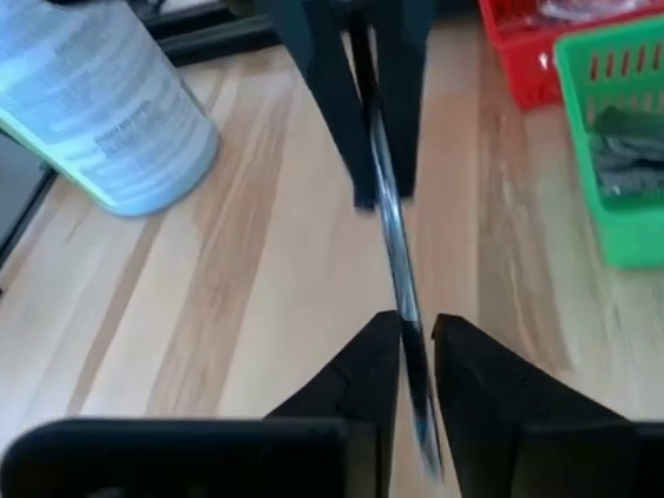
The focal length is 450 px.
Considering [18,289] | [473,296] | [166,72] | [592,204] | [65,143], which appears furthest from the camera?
[18,289]

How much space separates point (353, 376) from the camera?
0.233 ft

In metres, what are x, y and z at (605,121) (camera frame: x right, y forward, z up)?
(0.146, 0.226, 0.068)

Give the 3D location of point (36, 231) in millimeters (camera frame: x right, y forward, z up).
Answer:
(-238, 386, 14)

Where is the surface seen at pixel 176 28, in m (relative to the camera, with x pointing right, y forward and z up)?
(-0.157, 0.473, 0.225)

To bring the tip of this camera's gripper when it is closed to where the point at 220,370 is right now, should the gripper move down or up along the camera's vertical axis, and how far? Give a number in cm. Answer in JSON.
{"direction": "down", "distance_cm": 4.7}

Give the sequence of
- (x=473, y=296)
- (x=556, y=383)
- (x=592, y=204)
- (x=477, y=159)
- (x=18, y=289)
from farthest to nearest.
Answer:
(x=18, y=289) > (x=477, y=159) > (x=473, y=296) > (x=592, y=204) > (x=556, y=383)

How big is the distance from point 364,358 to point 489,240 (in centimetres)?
17.5

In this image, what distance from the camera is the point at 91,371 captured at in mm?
282

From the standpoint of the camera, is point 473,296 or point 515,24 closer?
point 473,296

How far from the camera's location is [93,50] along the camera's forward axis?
0.261m

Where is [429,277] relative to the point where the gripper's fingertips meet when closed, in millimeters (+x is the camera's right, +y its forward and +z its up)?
(31, 126, 4)

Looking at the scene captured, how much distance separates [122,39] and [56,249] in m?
0.175

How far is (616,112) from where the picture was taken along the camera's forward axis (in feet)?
0.745

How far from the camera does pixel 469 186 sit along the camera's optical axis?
0.838ft

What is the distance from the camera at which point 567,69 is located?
0.206m

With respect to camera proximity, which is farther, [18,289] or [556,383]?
[18,289]

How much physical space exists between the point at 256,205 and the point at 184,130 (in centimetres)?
7.3

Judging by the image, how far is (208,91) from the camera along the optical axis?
413 mm

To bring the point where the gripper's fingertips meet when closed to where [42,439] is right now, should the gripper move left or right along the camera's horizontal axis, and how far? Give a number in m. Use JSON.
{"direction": "left", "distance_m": 0.044}

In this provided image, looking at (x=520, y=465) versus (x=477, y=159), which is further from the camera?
(x=477, y=159)

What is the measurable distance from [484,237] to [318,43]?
0.526 ft

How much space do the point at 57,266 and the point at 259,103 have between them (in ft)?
0.645

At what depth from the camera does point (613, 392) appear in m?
0.173

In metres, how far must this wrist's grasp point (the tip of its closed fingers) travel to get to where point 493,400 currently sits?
0.044

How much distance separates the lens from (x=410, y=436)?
194 millimetres

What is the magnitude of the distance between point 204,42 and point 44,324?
0.277 m
